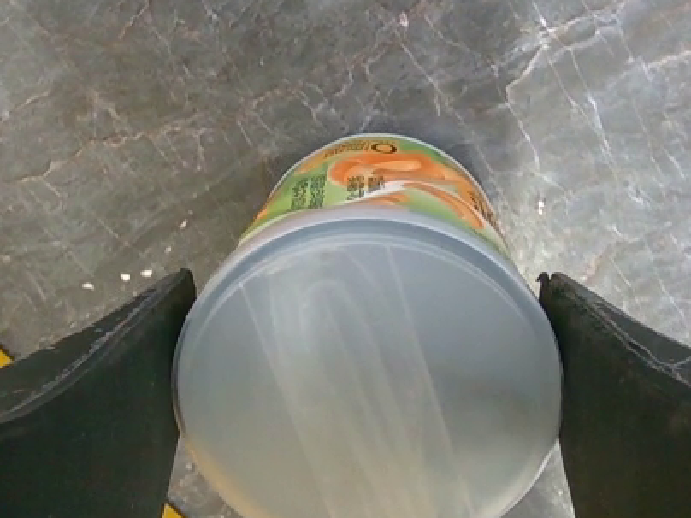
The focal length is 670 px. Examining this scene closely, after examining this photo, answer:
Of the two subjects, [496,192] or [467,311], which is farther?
[496,192]

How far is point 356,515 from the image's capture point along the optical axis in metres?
0.135

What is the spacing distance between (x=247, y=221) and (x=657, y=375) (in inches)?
5.84

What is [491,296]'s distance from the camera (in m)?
0.123

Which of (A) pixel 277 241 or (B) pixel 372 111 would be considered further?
(B) pixel 372 111

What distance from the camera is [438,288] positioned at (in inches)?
4.82

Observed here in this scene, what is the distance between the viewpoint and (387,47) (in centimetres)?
19.1

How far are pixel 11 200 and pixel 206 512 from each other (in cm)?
13.5

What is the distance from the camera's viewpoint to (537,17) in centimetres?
18.5

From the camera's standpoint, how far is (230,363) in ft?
0.420

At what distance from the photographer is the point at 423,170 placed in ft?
0.538

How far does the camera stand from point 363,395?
0.128 meters

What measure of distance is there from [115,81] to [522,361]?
14.5cm

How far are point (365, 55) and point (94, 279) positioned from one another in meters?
0.116

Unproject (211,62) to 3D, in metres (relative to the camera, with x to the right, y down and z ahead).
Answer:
(-0.039, -0.058, 0.196)

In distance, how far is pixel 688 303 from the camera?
0.217m

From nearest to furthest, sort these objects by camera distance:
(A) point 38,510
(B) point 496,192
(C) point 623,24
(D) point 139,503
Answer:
1. (A) point 38,510
2. (D) point 139,503
3. (C) point 623,24
4. (B) point 496,192

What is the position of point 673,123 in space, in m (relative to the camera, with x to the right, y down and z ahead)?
(0.099, -0.041, 0.195)

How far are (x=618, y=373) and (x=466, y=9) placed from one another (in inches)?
4.84

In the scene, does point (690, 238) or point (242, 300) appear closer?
point (242, 300)

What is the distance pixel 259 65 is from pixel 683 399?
152mm

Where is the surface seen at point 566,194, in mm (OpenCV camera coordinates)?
(69, -20, 205)

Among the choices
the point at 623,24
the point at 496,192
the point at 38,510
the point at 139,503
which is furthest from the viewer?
the point at 496,192
